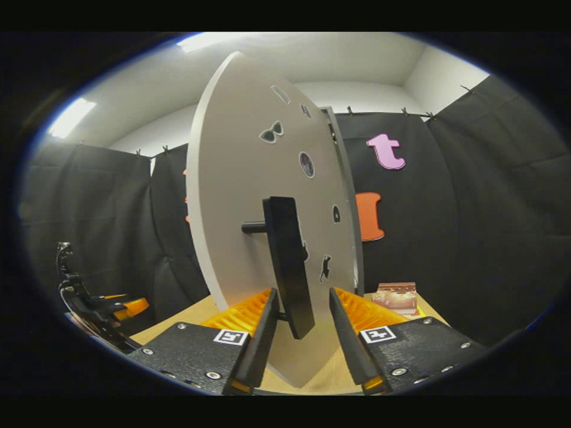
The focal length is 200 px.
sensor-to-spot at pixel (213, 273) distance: 11.8 cm.
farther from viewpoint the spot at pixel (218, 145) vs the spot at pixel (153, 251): The spot at pixel (153, 251).
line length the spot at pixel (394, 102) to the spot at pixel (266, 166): 201.7 cm.
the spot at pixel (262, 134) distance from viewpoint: 19.6 cm.
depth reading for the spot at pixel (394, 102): 135.4 cm.
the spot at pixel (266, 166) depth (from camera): 19.3 cm.
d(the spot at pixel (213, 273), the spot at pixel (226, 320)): 3.9 cm.
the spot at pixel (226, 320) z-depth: 9.1 cm.
